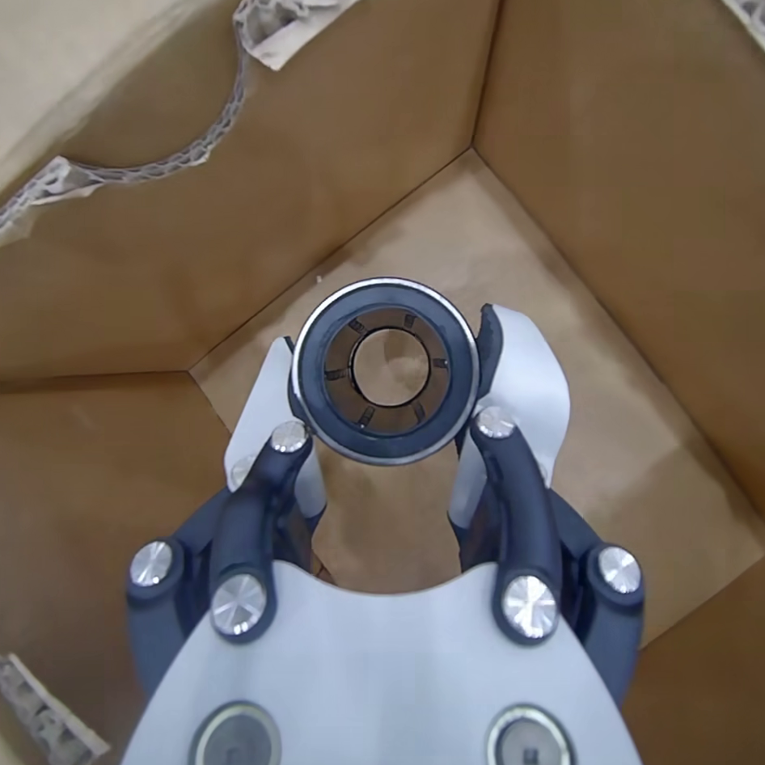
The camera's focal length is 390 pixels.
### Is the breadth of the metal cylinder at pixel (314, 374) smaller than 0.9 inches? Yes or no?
No

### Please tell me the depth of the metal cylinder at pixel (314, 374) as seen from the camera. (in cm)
10.0

